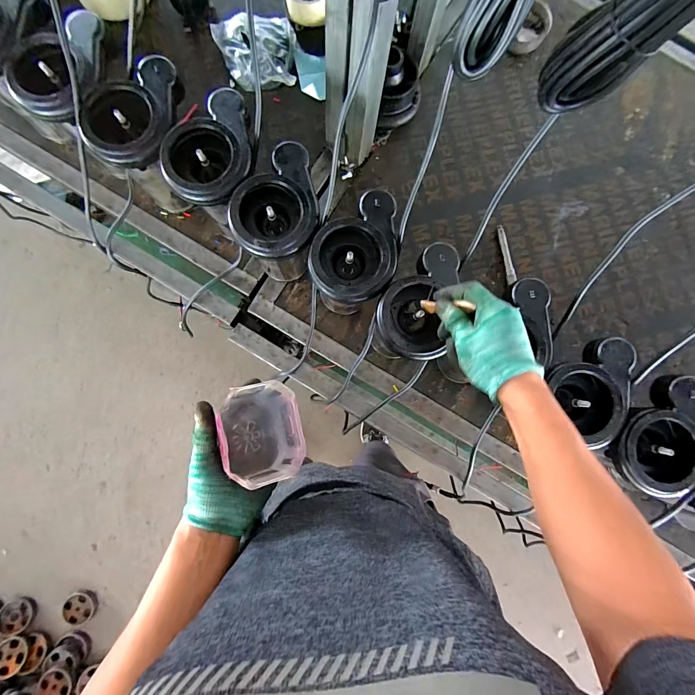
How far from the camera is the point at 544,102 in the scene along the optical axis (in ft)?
1.082

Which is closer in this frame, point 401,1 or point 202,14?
point 401,1

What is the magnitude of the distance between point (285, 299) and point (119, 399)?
113.7cm

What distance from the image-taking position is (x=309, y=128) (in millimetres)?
685

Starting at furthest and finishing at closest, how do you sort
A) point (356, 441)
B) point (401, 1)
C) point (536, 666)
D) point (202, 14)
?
point (356, 441) → point (202, 14) → point (401, 1) → point (536, 666)

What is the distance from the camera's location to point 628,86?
27.33 inches

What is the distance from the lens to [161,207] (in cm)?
63.8

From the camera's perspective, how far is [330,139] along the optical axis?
2.117 ft

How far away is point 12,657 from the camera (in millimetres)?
1141

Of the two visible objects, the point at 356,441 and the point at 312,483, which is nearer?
the point at 312,483

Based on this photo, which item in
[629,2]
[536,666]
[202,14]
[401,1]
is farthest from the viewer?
[202,14]

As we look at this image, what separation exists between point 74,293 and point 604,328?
6.197 ft

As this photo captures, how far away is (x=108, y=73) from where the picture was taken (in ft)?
1.669

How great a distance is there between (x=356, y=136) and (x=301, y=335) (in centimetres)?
36.8

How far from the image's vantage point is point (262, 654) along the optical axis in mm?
213

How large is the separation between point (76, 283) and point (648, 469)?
1.961 meters

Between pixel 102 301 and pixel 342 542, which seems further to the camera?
pixel 102 301

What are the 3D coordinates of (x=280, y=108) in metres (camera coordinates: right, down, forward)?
(-0.136, -0.485, 0.676)

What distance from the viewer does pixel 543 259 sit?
2.151 feet

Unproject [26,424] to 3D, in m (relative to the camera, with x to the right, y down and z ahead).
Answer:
(-1.273, 0.307, 1.319)

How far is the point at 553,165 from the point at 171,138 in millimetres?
699

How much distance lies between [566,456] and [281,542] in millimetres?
294

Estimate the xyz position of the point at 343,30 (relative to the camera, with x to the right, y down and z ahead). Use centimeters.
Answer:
(-0.6, -42.6, 44.7)
